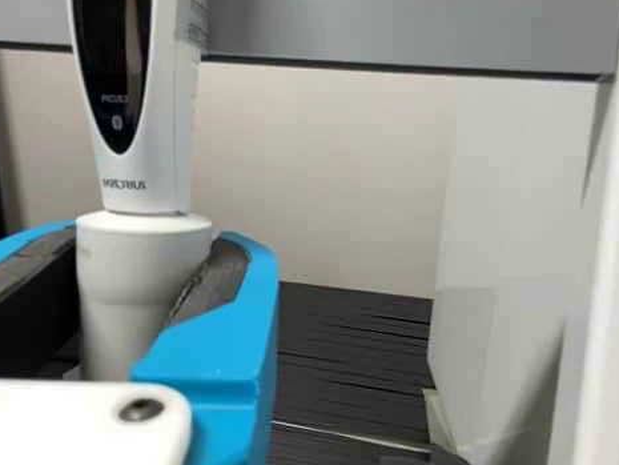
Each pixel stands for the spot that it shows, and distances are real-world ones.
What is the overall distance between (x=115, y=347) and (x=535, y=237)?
0.783 feet

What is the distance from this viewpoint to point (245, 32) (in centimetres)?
17.3

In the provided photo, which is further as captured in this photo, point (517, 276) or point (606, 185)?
point (517, 276)

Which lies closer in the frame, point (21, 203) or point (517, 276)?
point (517, 276)

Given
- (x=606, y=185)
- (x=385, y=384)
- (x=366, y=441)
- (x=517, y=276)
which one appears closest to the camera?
(x=606, y=185)

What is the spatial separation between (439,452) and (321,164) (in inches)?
24.49

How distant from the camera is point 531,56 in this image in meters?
0.154

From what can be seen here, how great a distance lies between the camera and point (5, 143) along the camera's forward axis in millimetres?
1092

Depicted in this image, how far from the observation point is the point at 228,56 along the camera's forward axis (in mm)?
177

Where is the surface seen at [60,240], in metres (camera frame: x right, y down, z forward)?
(-0.051, 0.001, 0.122)

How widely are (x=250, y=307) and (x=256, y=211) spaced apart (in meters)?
0.873

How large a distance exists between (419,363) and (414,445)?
0.126 meters

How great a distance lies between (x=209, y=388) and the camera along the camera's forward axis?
0.076 meters

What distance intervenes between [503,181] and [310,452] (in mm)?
283

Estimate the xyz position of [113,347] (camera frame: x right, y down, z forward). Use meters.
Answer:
(-0.038, 0.022, 0.116)

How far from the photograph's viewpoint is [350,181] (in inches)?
35.58

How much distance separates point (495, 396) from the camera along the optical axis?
14.09 inches

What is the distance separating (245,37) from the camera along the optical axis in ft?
0.568

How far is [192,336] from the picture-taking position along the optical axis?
87 mm

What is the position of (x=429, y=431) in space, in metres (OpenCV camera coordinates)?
(0.105, 0.173, 0.520)

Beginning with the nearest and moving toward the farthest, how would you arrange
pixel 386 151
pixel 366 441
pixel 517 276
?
1. pixel 517 276
2. pixel 366 441
3. pixel 386 151

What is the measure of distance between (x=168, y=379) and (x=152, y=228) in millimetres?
42

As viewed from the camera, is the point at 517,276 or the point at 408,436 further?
the point at 408,436
